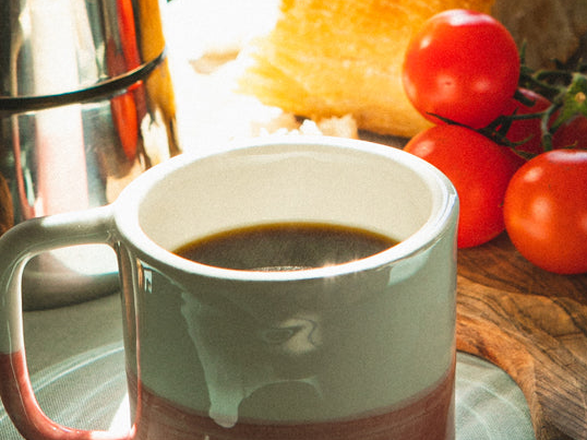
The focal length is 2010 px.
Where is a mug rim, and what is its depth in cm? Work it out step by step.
Position in the image: (283, 144)
Edge pixels: (116, 216), (456, 200)
Apparent size = √((456 − 116)² + (216 − 200)²) = 340 px
Actual size ≈ 7.9 cm
Depth = focal length × actual size / apparent size = 2010 × 7.9 / 340 = 46.7 cm
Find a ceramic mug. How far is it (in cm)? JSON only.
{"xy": [267, 345], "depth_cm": 44.5}
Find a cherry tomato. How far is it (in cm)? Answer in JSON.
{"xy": [568, 210], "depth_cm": 56.2}
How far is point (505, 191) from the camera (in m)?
0.592
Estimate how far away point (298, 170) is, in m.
0.497
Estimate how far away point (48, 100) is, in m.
0.551
